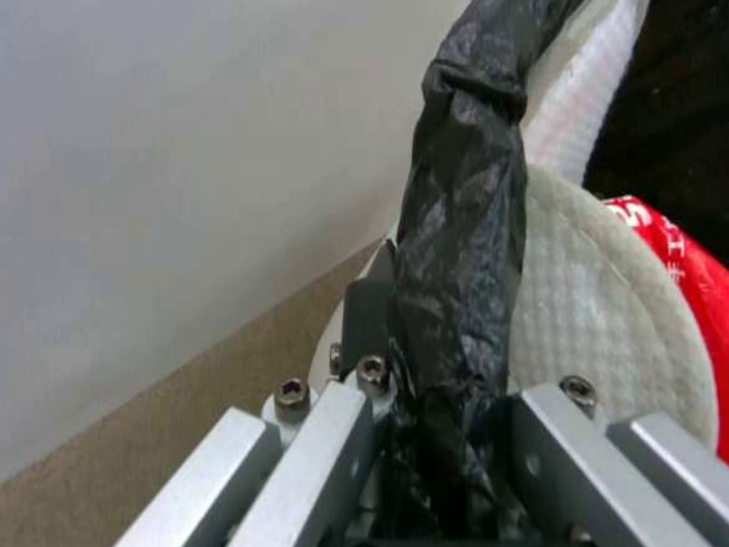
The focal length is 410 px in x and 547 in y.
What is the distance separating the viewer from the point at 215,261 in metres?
0.374

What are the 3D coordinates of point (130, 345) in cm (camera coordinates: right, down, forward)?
(-20.7, 4.8, 35.9)

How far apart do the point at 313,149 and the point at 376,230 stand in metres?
0.155

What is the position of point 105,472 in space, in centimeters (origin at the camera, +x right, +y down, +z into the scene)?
(-23.2, 13.4, 36.3)

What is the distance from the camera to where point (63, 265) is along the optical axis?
289 millimetres

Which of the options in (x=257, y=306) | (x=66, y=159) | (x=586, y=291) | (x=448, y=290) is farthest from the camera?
(x=257, y=306)

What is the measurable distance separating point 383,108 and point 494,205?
0.337 metres

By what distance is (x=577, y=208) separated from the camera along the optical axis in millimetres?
118

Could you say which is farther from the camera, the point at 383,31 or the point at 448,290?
the point at 383,31

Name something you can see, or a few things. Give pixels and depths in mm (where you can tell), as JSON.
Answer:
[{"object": "crinkled black bag", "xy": [461, 249], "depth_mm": 96}, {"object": "white slipper", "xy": [601, 307]}, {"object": "red snack packet", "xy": [717, 307], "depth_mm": 114}]

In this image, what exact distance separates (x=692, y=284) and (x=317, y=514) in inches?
4.68

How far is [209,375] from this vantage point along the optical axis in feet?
1.354

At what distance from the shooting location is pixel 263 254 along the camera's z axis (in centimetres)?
40.8

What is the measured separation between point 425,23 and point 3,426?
17.42 inches

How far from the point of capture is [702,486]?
0.220 feet

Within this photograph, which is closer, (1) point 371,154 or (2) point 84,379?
(2) point 84,379

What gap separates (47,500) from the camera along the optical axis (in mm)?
346

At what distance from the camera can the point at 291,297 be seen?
46.5cm
